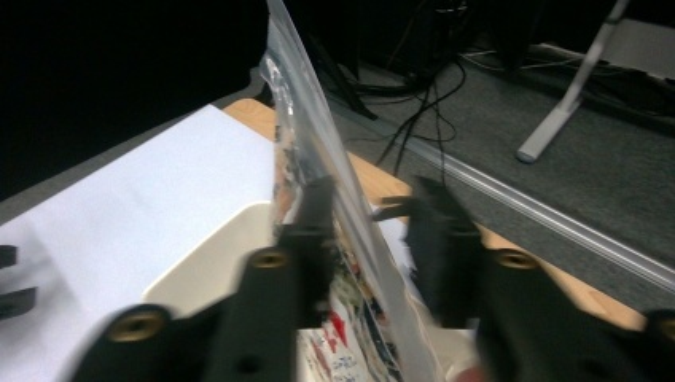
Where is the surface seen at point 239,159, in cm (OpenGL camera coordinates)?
(-13.0, 4.1, -46.3)

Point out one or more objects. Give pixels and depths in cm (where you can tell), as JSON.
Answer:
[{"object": "bag", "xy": [319, 169]}, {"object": "tray", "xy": [215, 260], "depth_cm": 29.1}]

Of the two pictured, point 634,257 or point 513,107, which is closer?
point 634,257

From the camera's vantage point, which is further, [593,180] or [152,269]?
[593,180]

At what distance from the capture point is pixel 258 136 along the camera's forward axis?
491 mm

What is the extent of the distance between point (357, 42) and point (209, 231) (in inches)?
49.18

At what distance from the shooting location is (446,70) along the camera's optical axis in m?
1.718

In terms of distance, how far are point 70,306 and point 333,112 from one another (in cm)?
131.4

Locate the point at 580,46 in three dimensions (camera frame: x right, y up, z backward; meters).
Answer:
(1.084, 0.640, -1.528)

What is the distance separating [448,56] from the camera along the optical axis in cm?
163.4

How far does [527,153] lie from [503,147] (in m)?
0.102

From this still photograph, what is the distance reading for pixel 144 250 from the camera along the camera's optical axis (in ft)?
1.245

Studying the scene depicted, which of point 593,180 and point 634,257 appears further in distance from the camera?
point 593,180

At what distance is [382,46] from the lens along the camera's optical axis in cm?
158.1

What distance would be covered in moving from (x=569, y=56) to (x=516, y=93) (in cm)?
34.8

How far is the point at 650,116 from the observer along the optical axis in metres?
1.416

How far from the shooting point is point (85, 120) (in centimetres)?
117.0

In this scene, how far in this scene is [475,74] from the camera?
1.685 meters
